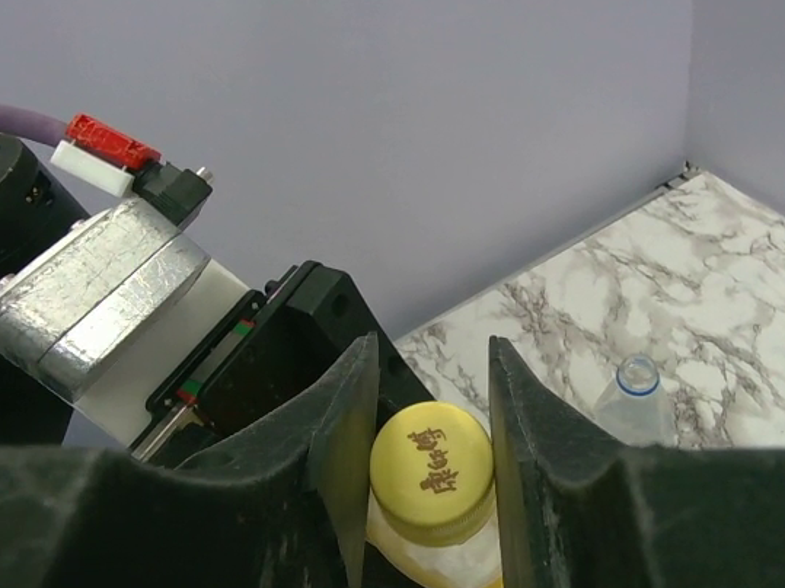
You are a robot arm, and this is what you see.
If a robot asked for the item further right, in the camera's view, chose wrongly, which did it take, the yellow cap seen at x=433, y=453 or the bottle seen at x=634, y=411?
The yellow cap

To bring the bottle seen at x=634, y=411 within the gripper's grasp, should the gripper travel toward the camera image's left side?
No

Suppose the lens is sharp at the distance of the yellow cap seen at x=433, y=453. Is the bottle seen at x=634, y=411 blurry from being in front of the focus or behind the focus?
Behind the focus

